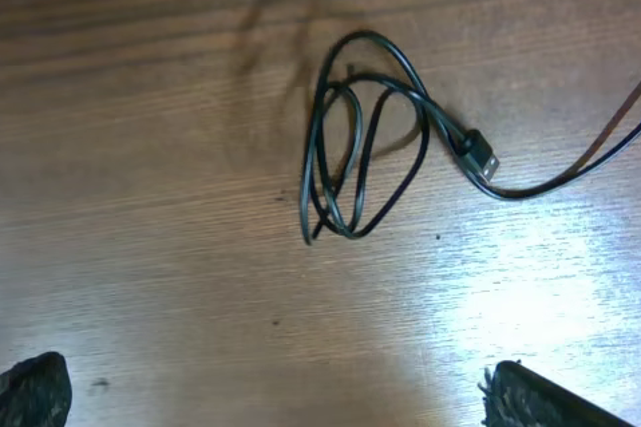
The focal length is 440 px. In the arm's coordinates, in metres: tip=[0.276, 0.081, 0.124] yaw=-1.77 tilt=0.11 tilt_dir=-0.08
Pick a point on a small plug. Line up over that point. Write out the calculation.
Small plug: pixel (481, 162)
Where the gripper would land: (287, 204)
Error right in the picture ~ 0.090 m
Error up in the picture ~ 0.025 m
Picture right, in the arm's axes = (cos(yaw), sin(yaw)) = (cos(-1.77), sin(-1.77)) = (-0.198, -0.980)
Picture up, in the arm's axes = (-sin(yaw), cos(yaw)) = (0.980, -0.198)
Move = error right * picture right + error up * picture up = 0.090 * (-0.198, -0.980) + 0.025 * (0.980, -0.198) = (0.007, -0.093) m
Target = tip + move = (0.276, 0.081) + (0.007, -0.093) = (0.283, -0.012) m
Distance to move = sqrt(0.007**2 + (-0.093)**2) = 0.093 m
Already lined up (within 0.02 m)? 0.093 >= 0.02, so no
